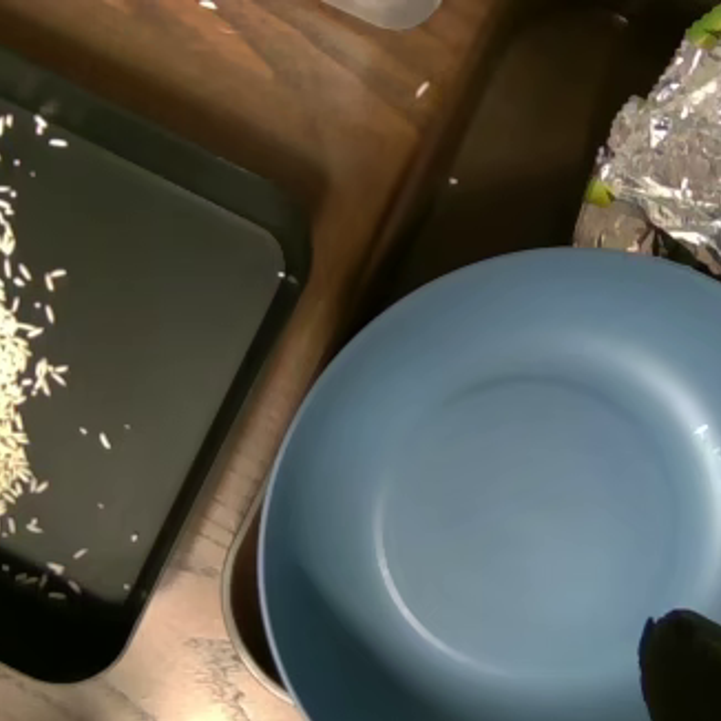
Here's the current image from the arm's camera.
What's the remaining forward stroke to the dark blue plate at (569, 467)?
16.7 cm

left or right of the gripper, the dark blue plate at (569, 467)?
right

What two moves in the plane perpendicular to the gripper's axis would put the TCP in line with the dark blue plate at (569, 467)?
right 10.1 cm and down 7.3 cm

